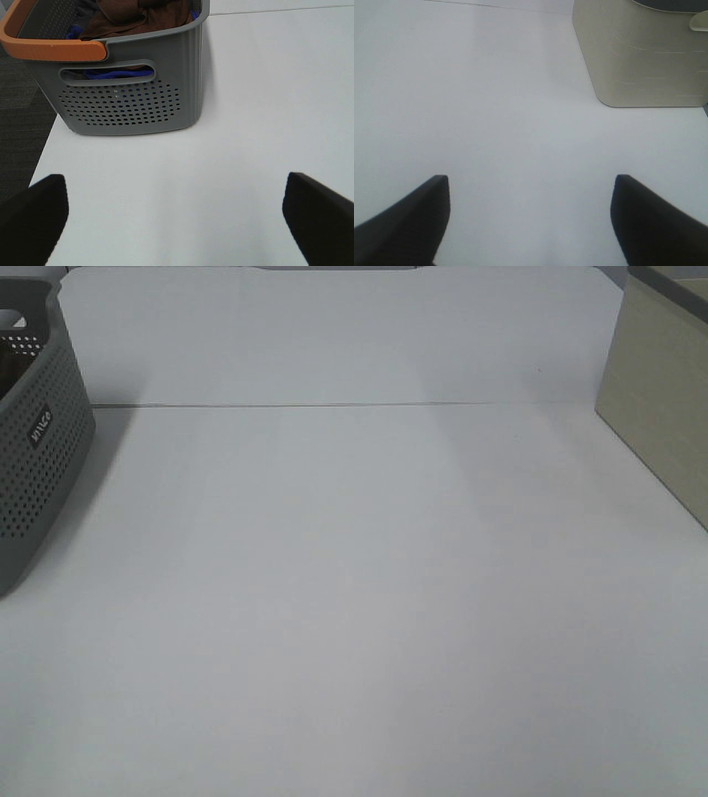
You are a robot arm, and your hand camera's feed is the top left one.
Prompt: Can you confirm the blue cloth seen at (119, 73) lies to the right of the end effector?
Response: No.

Prompt: To get the tool pointing straight at the orange handle seen at (51, 49), which way do I go and by how much? Answer in metres.
Response: 0.134 metres left, then 0.039 metres up.

Prompt: If the gripper moves 0.1 metres in the direction it points, is it still short of the orange handle seen at (51, 49), or not?
Response: Yes.

Prompt: How far should the end effector advance along its axis to be level with the blue cloth seen at (119, 73)? Answer in metres.
Response: 0.251 metres.

